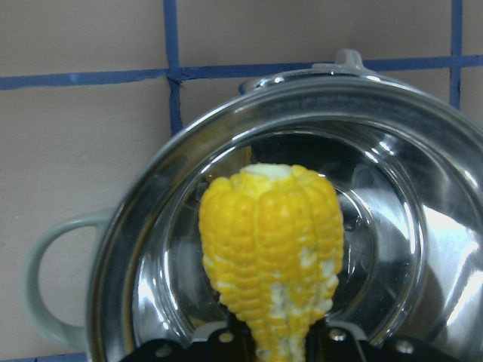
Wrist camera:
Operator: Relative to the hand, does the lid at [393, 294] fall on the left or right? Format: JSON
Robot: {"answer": "right"}
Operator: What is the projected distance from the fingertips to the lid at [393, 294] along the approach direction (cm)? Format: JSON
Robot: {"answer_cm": 9.9}
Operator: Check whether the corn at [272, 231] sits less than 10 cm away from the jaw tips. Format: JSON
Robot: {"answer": true}
